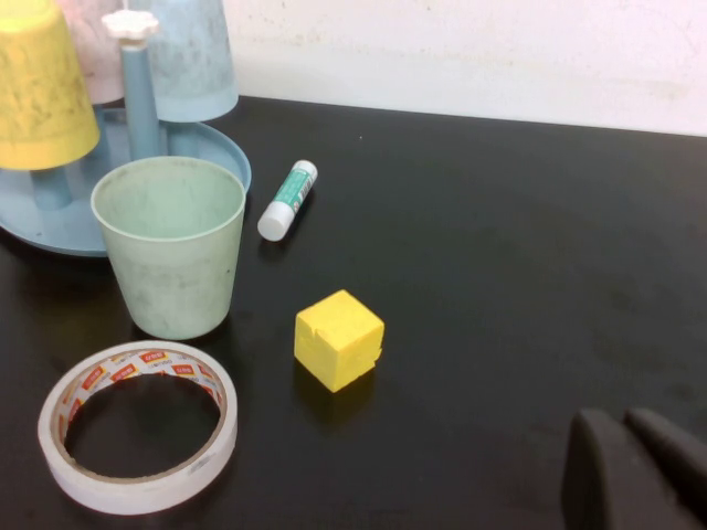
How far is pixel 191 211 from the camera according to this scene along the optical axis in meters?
0.420

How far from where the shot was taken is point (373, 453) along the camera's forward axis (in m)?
0.364

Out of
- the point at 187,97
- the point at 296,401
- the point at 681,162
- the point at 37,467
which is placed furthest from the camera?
the point at 681,162

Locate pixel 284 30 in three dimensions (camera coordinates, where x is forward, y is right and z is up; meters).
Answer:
(0.662, -0.059, 0.240)

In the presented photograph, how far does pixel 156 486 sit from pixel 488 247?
31.1 centimetres

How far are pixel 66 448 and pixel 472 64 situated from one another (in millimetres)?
524

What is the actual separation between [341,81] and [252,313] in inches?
13.59

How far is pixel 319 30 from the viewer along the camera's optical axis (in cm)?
66.1

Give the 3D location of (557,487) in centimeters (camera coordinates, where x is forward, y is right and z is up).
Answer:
(36.3, 11.5, -11.6)

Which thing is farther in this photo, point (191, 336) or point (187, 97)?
point (187, 97)

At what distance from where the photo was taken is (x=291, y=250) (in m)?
0.494

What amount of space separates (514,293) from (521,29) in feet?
1.015

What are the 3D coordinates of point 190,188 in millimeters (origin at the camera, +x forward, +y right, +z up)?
(412, -95, 52)

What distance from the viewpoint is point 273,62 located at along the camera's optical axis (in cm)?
68.2

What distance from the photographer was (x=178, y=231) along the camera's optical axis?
42.7 cm

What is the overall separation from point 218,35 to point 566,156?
0.354 m

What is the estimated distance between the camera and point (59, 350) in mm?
398

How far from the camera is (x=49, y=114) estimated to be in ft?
1.371

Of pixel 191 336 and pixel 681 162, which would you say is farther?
pixel 681 162

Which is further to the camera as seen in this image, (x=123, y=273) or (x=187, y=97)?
(x=187, y=97)

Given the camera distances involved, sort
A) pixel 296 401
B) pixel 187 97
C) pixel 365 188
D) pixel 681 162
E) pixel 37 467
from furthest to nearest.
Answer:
pixel 681 162, pixel 365 188, pixel 187 97, pixel 296 401, pixel 37 467

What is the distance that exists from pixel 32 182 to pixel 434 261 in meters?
0.296

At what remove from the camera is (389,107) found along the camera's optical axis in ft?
2.332
